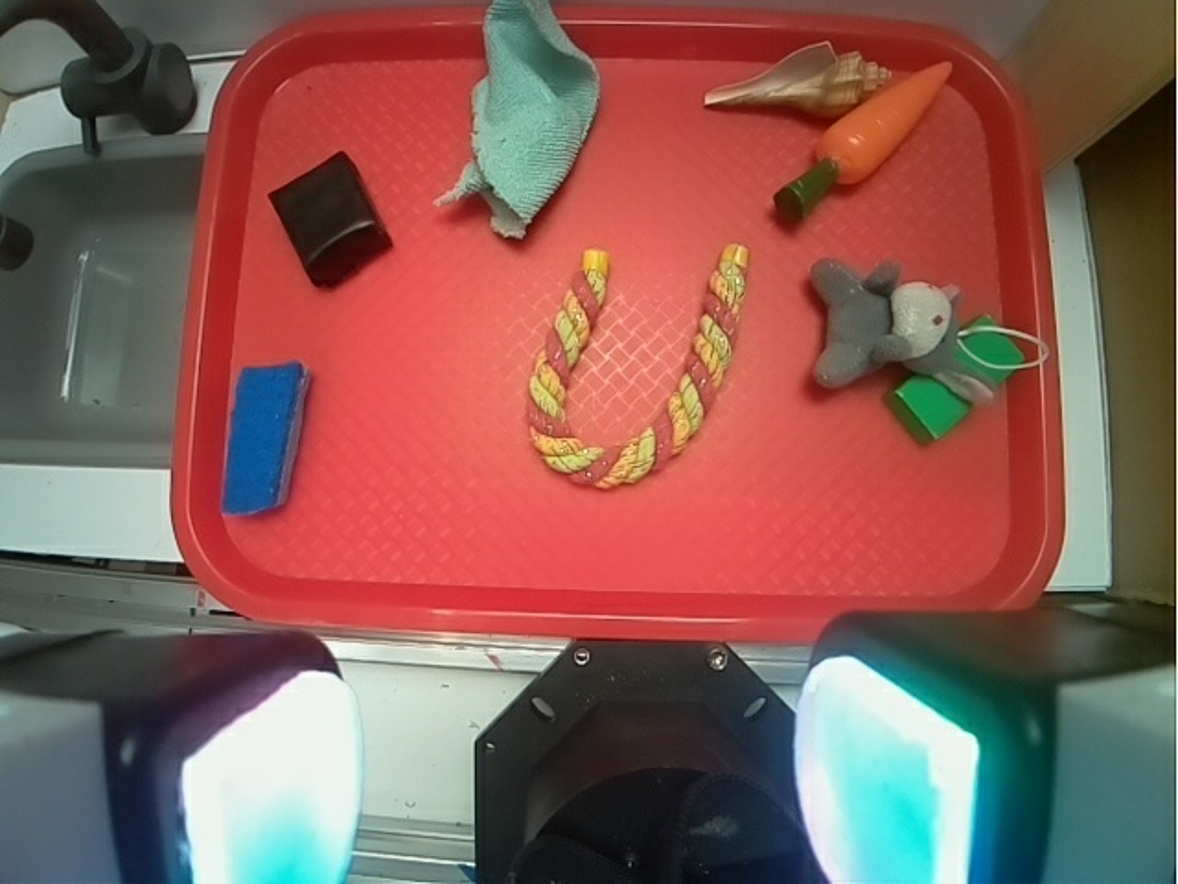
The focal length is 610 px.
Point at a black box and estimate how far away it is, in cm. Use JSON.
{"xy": [332, 218], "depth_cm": 27.1}
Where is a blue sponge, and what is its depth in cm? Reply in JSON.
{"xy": [264, 433], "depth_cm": 27.1}
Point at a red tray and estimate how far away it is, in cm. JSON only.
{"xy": [606, 551], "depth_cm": 27.4}
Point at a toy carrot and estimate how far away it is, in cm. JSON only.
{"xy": [866, 131], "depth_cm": 26.6}
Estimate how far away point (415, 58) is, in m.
0.301
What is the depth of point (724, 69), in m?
0.294
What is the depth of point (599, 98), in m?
0.294
